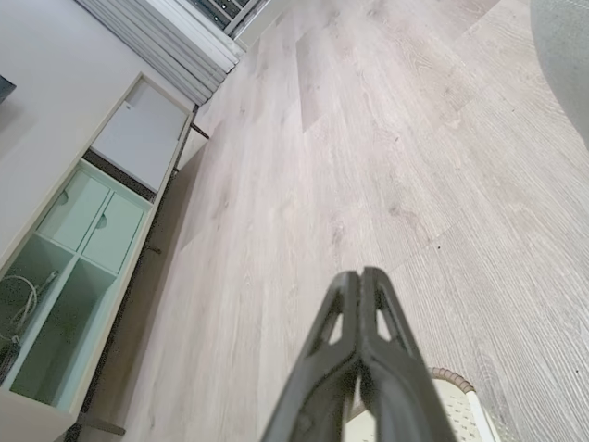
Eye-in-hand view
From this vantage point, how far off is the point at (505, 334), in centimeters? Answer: Estimated at 62cm.
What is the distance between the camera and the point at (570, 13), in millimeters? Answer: The camera is 351mm from the point at (570, 13).
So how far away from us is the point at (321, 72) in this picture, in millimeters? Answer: It's about 1996mm away.
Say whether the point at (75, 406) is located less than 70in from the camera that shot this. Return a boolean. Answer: True
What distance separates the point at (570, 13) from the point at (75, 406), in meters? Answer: Around 1.44m, point to point.
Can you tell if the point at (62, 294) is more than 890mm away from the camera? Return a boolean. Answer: True
